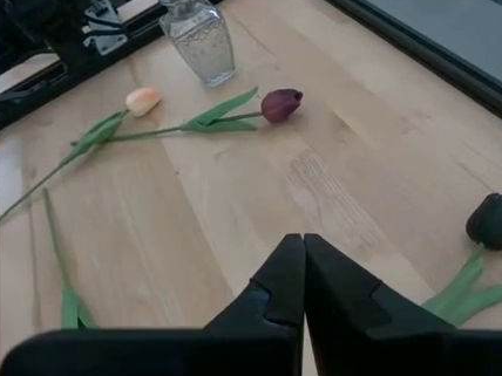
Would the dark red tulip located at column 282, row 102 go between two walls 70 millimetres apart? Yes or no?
yes
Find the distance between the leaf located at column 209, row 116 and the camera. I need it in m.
Estimated at 0.451 metres.
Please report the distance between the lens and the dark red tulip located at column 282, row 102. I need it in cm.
Somewhere near 41.5 centimetres.
